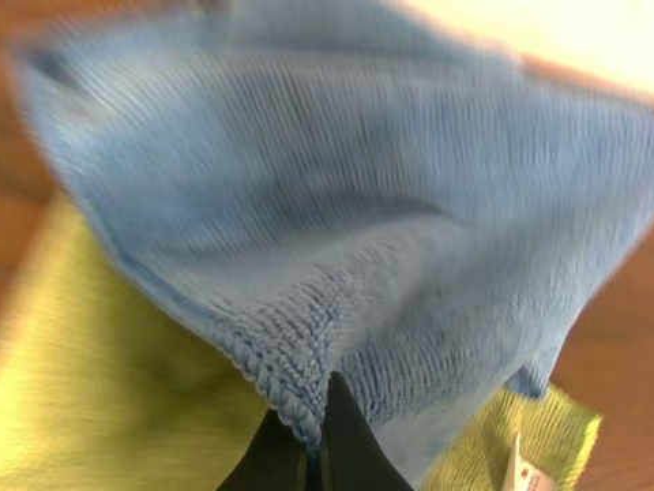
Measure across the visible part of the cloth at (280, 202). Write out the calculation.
Physical size ≈ 23.9 cm
Edge pixels: (19, 103), (577, 315)
Apparent size = √((577 - 19)² + (315 - 103)²) = 597 px
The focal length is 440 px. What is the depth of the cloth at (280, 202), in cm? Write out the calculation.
Depth = focal length × physical size / apparent size = 440 × 23.9 / 597 = 17.6 cm
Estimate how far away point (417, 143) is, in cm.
18.6
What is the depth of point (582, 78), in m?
0.27
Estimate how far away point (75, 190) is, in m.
0.13
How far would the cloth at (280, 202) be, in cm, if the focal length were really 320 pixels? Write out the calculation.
Depth = focal length × physical size / apparent size = 320 × 23.9 / 597 = 12.8 cm
